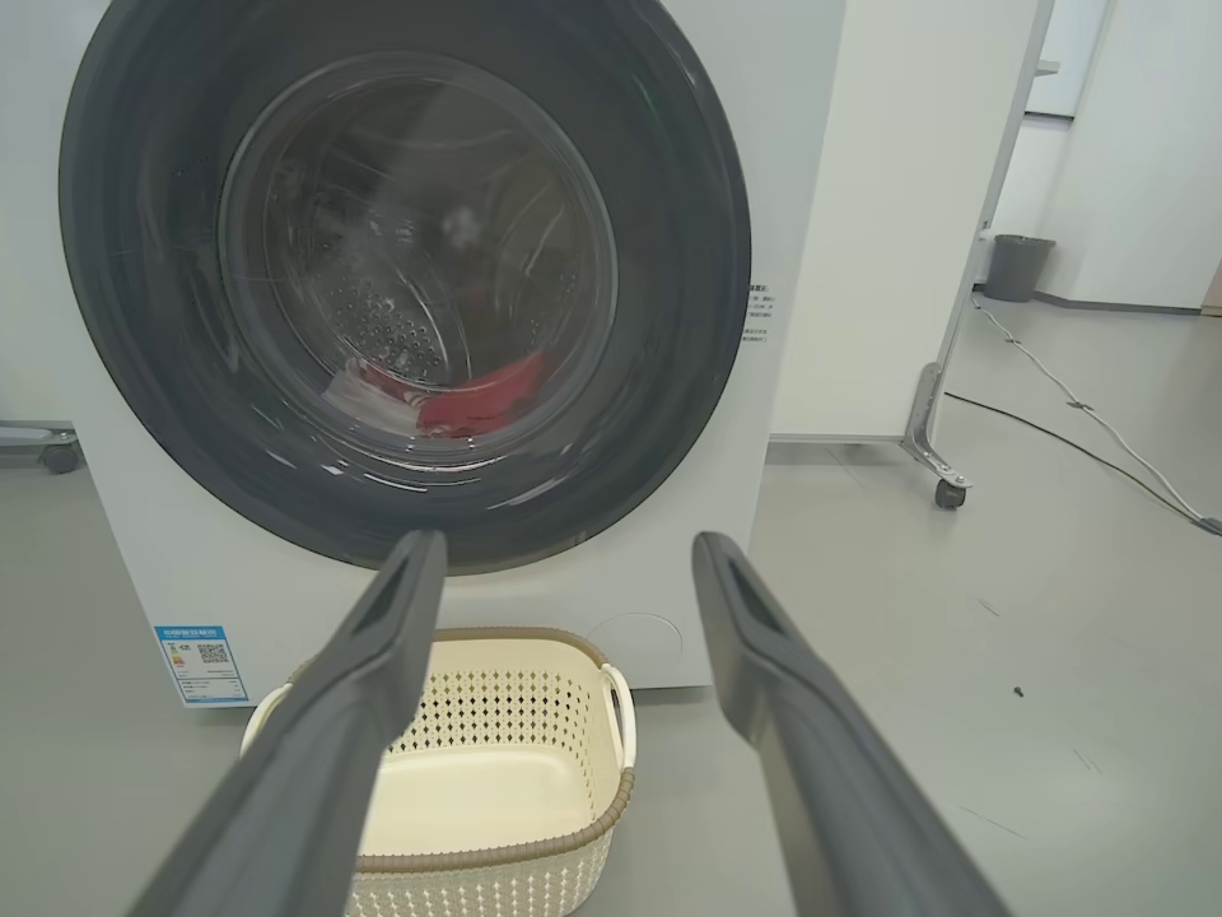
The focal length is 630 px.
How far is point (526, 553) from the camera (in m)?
0.535
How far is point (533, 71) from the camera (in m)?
0.407
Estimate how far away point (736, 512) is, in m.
0.590
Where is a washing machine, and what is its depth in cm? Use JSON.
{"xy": [406, 224], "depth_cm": 50.0}
